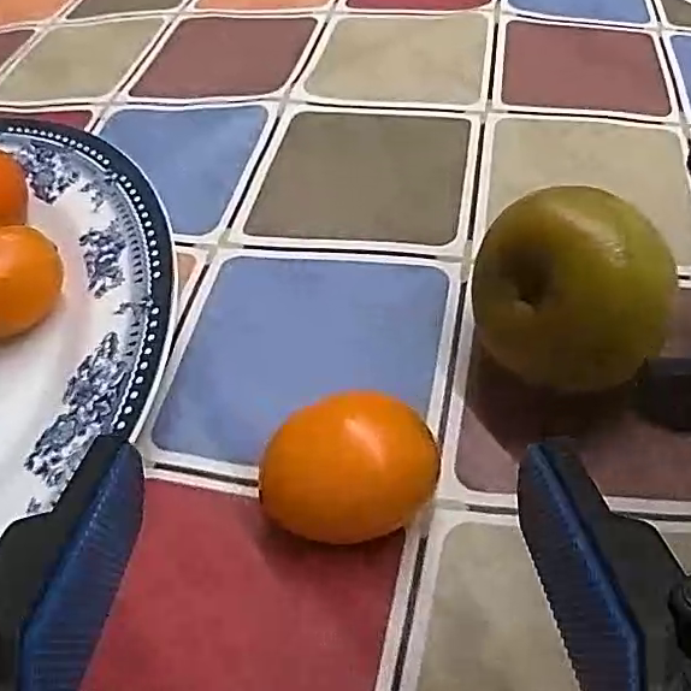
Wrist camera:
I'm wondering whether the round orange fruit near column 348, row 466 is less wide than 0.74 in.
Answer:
no
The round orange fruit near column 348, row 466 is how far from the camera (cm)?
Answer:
14.2
